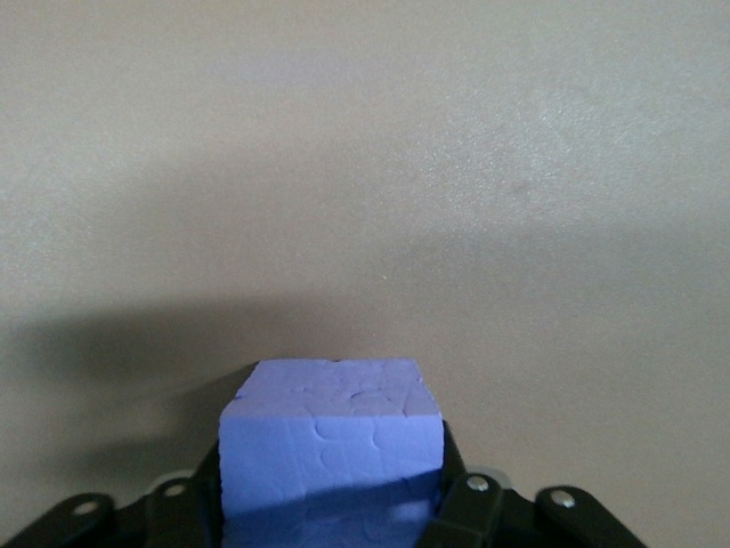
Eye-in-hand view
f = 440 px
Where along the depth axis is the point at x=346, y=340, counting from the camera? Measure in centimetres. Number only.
17.5

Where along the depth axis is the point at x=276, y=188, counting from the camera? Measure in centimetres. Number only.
17.0

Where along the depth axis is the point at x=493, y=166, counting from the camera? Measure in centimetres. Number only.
17.4

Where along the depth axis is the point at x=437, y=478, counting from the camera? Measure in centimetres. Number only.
11.8

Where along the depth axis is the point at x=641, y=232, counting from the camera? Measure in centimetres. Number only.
17.9

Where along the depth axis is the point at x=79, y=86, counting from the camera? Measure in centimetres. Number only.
16.3

